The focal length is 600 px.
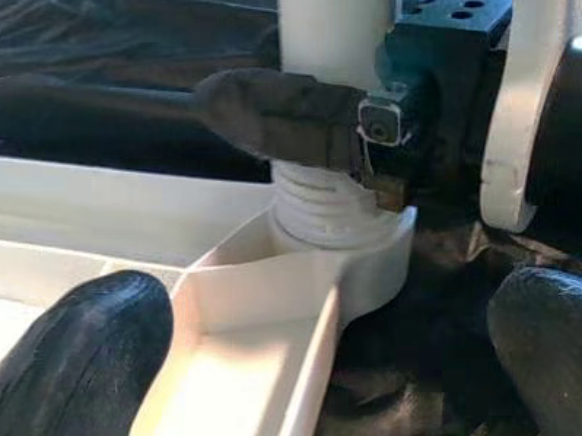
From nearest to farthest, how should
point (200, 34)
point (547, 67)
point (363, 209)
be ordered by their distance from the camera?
point (547, 67)
point (363, 209)
point (200, 34)

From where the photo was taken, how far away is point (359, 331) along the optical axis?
197 millimetres

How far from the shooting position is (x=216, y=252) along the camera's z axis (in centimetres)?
19.7

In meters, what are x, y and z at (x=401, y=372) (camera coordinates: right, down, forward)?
(0.034, 0.048, 0.182)

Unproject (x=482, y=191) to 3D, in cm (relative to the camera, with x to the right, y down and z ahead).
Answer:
(4.7, -0.6, 14.7)

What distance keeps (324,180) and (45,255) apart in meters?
0.106

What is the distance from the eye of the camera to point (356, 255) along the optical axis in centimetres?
18.7

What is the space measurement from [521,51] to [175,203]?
144 mm

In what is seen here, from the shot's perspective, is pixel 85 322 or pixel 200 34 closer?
pixel 85 322

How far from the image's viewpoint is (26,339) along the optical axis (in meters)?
0.071

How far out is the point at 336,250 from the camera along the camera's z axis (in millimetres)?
189

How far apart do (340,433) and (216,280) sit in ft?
0.197

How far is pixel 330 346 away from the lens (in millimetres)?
181

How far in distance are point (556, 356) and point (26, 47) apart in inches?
15.78

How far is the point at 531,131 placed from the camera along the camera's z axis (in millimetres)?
133

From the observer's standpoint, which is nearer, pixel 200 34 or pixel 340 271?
pixel 340 271

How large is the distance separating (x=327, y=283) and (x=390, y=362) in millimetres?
32

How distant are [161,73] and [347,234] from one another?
7.89 inches

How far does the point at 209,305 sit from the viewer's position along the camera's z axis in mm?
191

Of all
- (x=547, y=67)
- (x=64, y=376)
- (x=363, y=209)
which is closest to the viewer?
(x=64, y=376)

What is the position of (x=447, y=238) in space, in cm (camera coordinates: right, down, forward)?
(5.9, 0.8, 22.3)

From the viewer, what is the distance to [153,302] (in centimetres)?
9.3

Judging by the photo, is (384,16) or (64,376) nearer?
(64,376)
